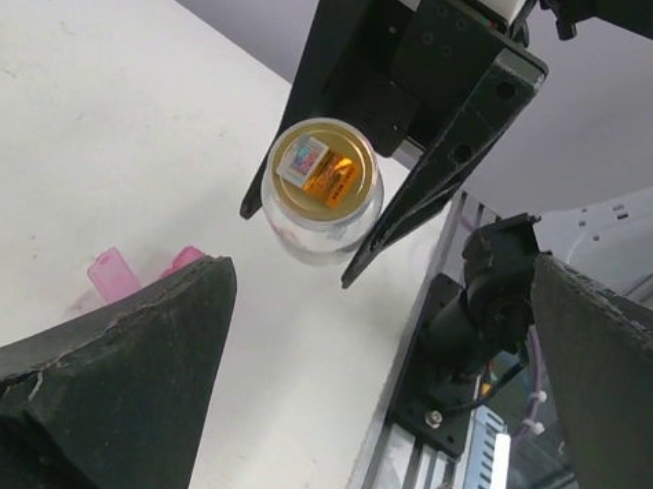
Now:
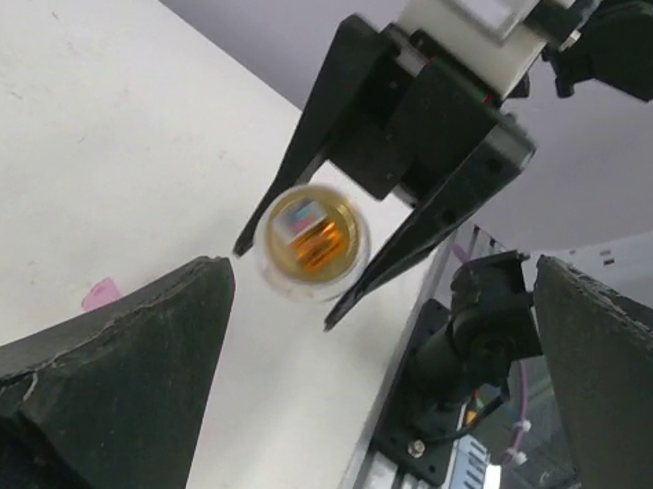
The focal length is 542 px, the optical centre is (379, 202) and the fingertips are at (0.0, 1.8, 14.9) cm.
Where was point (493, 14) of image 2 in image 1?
out of view
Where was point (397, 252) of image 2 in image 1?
[411, 196]
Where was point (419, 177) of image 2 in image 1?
[426, 123]
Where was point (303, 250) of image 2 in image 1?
[316, 189]
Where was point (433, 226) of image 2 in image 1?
[447, 165]
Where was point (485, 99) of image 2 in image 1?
[490, 25]
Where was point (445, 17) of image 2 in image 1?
out of view
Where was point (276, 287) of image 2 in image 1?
[286, 243]
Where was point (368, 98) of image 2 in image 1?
[367, 42]
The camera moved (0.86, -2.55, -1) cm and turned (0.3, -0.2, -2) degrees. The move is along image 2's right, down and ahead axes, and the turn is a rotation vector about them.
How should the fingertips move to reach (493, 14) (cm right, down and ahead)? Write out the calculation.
Same point in image 1: out of view, so can't triangulate
Estimated depth ≈ 18.5 cm
Right of the camera = (x − centre x) × depth / focal length = (493 − 379) × 18.5 / 542 = 3.9 cm
Down from the camera = (y − centre y) × depth / focal length = (14 − 202) × 18.5 / 542 = -6.4 cm
From the fingertips = (right, down, depth) − fingertips = (3.9, -6.4, 18.5) − (0.0, 1.8, 14.9) = (3.9, -8.2, 3.6) cm
Would the fingertips close on that exact spot? no
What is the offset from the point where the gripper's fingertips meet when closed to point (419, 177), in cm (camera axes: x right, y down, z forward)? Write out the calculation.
Same point in image 1: (426, 123)
Lens distortion: small
With the camera's turn undone = (426, 123) rotated by (-0.3, 0.2, 2) degrees = (431, 128)
Disparity in y = 128 − 177 = -49 px
Pixels from centre = 128 − 202 = -74 px
Depth = (focal length × move down − pixels from centre × move ahead) / disparity = (542 × (-2.55) − (-74) × (-1)) / (-49) = (-1382.1 − 74) / (-49) = -1456.1 / (-49) = 29.7 cm
Right of the camera = (x − centre x) × depth / focal length = (419 − 379) × 29.7 / 542 = 2.2 cm
Down from the camera = (y − centre y) × depth / focal length = (177 − 202) × 29.7 / 542 = -1.4 cm
From the fingertips = (right, down, depth) − fingertips = (2.2, -1.4, 29.7) − (0.0, 1.8, 14.9) = (2.2, -3.2, 14.8) cm
Would the fingertips close on that exact spot? no
